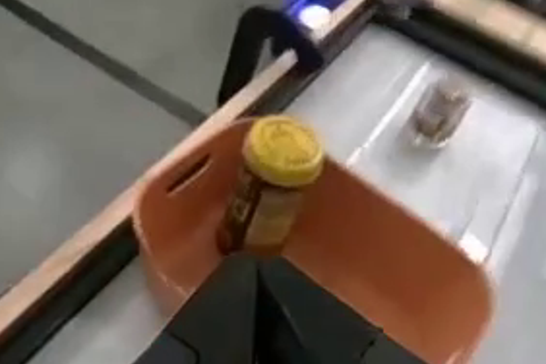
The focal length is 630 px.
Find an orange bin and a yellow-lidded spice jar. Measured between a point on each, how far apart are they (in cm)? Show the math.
Orange bin: at (363, 246), depth ≈ 42.5 cm
Yellow-lidded spice jar: at (281, 151), depth ≈ 38.0 cm
Offset in the image plane ≈ 8.7 cm
Depth offset = 42.5 − 38.0 = 4.5 cm
Straight-line distance = √(offset in the image plane² + depth offset²) = √(8.7² + 4.5²) = 9.8 cm
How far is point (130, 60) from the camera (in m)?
1.924
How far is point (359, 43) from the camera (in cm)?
67.0
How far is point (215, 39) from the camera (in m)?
2.060
